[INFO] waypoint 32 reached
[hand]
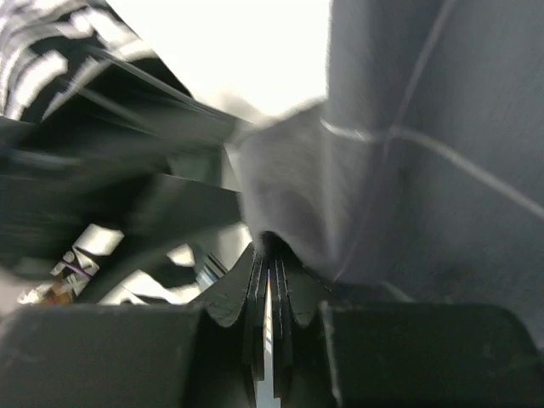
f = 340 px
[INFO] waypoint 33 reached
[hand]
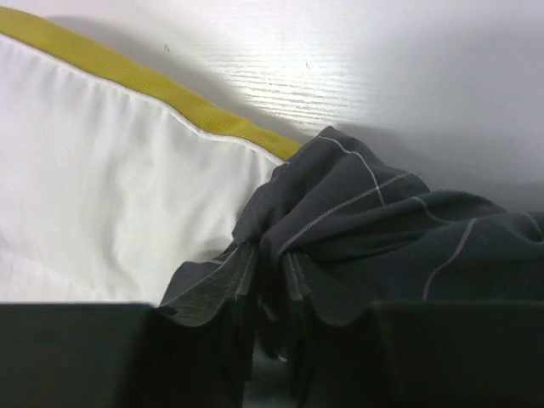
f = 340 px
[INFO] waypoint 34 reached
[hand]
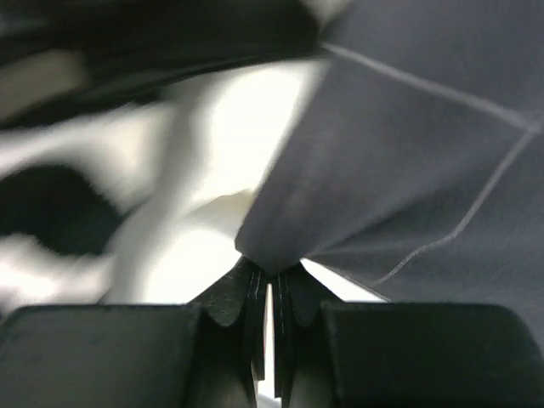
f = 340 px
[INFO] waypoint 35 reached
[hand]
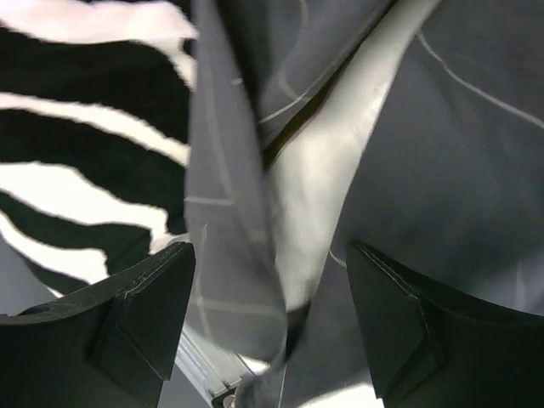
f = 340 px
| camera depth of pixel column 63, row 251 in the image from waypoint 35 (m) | 0.302 |
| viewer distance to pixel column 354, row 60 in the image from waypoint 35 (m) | 0.125 |
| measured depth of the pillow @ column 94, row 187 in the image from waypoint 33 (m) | 0.202 |
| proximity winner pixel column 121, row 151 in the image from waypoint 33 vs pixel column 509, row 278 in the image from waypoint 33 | pixel column 509, row 278 in the image from waypoint 33 |
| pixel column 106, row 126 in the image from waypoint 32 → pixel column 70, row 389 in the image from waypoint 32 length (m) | 0.144 |
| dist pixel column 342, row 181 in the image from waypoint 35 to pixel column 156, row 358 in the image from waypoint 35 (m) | 0.096 |
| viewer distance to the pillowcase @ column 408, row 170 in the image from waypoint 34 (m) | 0.173 |
